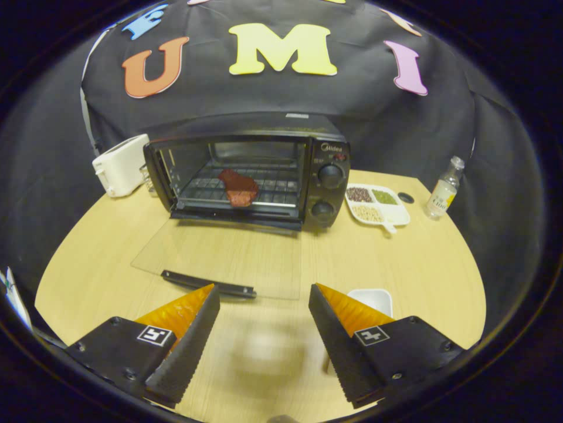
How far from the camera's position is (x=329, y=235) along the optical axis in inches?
14.04

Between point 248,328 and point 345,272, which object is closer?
point 248,328

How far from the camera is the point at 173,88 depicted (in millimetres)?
464

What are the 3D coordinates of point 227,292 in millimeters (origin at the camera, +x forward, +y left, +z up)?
(207, 65, -115)

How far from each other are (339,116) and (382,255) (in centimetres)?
53.5

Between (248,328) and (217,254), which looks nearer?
(248,328)

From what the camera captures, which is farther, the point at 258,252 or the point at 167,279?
the point at 258,252

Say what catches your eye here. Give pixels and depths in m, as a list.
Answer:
- desk [414, 264]: 0.284 m
- toaster oven [250, 179]: 0.377 m

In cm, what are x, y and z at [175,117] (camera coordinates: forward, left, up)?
(54.6, 39.3, 41.7)

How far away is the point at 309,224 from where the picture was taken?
0.344 metres

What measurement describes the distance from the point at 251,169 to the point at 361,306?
0.450 meters

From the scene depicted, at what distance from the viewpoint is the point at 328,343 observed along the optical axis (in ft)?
0.283

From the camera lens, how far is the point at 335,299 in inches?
4.59

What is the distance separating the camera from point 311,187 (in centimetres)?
29.0

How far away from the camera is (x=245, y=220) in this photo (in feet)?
1.151

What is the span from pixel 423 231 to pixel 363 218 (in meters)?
0.174

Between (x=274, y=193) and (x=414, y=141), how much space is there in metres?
0.673

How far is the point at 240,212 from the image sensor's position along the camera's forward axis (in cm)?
35.5
